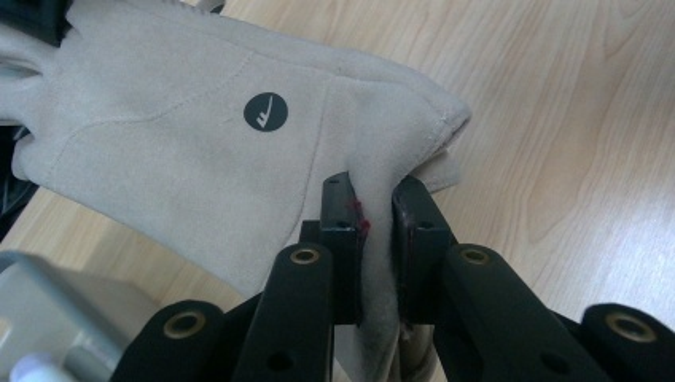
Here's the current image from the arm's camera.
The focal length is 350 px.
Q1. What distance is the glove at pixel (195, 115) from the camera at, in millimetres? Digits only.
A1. 148

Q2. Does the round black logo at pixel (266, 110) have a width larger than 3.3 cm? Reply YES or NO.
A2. NO

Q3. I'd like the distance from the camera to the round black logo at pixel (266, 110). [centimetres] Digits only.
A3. 13.8

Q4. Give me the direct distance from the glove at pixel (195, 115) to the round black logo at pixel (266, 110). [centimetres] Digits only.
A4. 3.5

